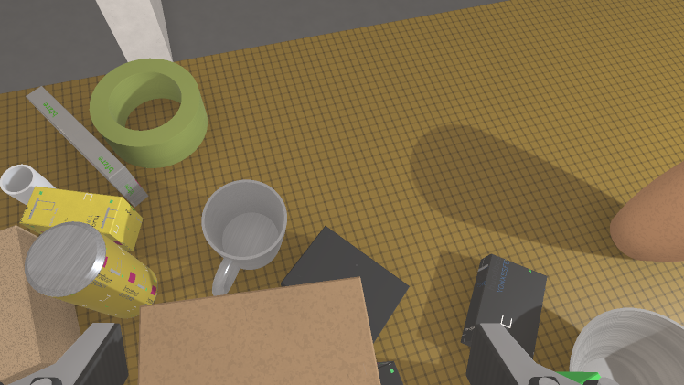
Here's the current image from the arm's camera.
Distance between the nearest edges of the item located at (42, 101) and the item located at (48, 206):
11 millimetres
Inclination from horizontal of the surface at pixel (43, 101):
0°
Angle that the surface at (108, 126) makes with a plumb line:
90°
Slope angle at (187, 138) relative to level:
90°
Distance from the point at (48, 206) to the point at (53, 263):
117 millimetres
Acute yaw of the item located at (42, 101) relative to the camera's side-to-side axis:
40°
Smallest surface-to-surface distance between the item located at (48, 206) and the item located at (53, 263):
13 millimetres
